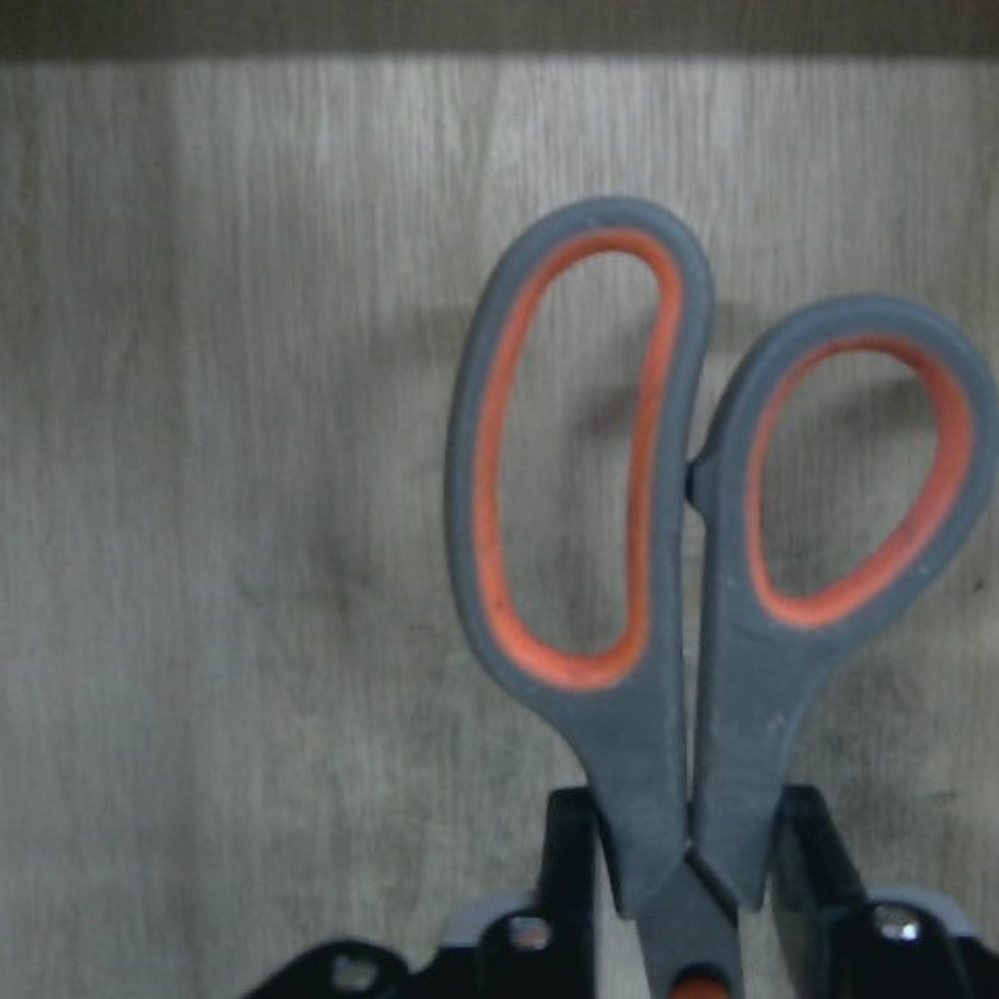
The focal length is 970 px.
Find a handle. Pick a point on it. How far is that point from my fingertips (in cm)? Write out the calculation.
Where the fingertips would meet: at (683, 851), depth ≈ 16.0 cm
Handle: at (610, 698), depth ≈ 13.6 cm
Ahead = object depth - fingertip depth = 13.6 - 16.0 = -2.4 cm
Right of the fingertips ≈ -1.2 cm
Down from the fingertips ≈ -3.0 cm
Total distance = √(ahead² + right² + down²) = √((-2.4)² + (-1.2)² + (-3.0)²) = 4.0 cm
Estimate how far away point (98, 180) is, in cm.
15.9
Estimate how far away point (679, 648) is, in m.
0.138
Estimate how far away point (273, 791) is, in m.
0.177
